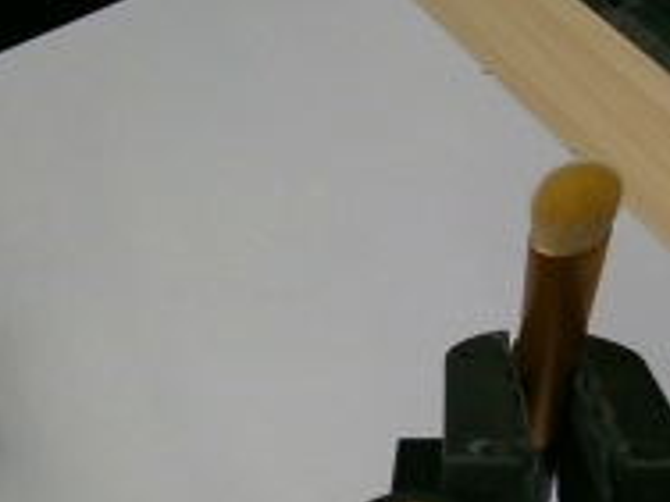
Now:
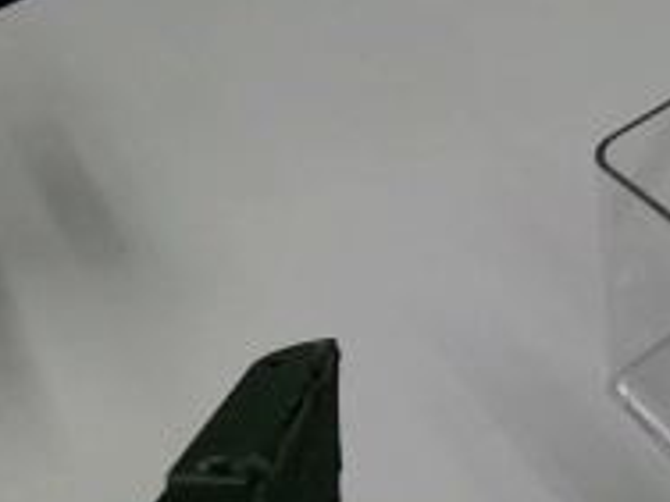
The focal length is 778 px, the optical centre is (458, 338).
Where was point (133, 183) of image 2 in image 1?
[12, 352]
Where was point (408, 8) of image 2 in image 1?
[306, 173]
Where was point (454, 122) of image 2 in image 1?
[331, 332]
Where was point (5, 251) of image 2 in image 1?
out of view
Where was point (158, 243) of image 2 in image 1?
[29, 436]
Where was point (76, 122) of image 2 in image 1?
out of view
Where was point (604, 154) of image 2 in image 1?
out of view
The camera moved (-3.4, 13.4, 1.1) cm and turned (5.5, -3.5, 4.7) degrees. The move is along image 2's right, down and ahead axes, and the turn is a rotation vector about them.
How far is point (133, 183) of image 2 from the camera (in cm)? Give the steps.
Match in image 1: (12, 352)
Lens distortion: small
Without the rotation = (12, 352) rotated by (-5.5, 3.5, -4.7) degrees = (75, 459)
Parallax in y = 459 - 183 = 276 px
Pixels from centre = 459 - 338 = 121 px
Depth = (focal length * move down - pixels from centre * move ahead) / parallax = (778 * 13.4 - 121 * 1.1) / 276 = (10425.2 - 133.1) / 276 = 10292.1 / 276 = 37.3 cm
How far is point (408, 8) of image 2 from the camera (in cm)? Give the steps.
Match in image 1: (306, 173)
Lens distortion: small
Without the rotation = (306, 173) rotated by (-5.5, 3.5, -4.7) degrees = (347, 262)
Parallax in y = 262 - 8 = 254 px
Pixels from centre = 262 - 338 = -76 px
Depth = (focal length * move down - pixels from centre * move ahead) / parallax = (778 * 13.4 - (-76) * 1.1) / 254 = (10425.2 - (-83.6)) / 254 = 10508.8 / 254 = 41.4 cm
